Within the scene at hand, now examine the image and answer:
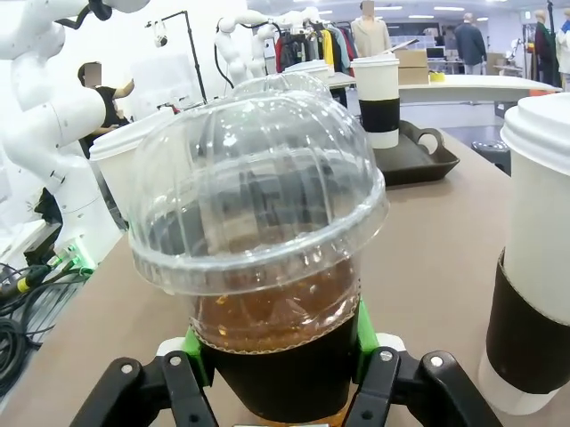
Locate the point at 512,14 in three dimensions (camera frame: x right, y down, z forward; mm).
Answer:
(4148, -3798, 3897)

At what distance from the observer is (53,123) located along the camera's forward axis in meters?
0.509

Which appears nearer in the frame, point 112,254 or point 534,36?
point 112,254

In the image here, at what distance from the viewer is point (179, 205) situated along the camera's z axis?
0.271ft

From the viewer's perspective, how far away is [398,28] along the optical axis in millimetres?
4680

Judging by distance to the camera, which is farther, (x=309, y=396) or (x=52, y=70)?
(x=52, y=70)

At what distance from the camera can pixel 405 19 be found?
4.573m

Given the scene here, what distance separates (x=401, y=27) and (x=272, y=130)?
604.2cm

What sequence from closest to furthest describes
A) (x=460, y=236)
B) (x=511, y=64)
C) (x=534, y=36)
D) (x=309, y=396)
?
1. (x=309, y=396)
2. (x=460, y=236)
3. (x=534, y=36)
4. (x=511, y=64)

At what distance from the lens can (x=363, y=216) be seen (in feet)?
0.288

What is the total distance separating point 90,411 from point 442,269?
0.914ft

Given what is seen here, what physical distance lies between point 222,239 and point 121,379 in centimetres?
5.9

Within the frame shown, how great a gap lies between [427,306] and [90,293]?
1.177ft

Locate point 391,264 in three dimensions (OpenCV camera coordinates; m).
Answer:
(0.099, 0.040, 0.288)

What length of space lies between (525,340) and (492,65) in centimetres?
676.5

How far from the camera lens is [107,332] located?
266 millimetres

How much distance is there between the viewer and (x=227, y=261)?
8.0cm

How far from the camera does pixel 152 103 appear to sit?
1.989 metres

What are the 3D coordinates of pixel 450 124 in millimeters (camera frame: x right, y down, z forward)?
(2384, -1422, 4107)

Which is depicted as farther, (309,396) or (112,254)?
(112,254)

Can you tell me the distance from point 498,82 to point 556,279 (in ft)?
6.698

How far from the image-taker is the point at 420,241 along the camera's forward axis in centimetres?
30.9

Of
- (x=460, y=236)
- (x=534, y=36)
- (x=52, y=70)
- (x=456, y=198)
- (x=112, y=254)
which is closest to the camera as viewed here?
(x=460, y=236)
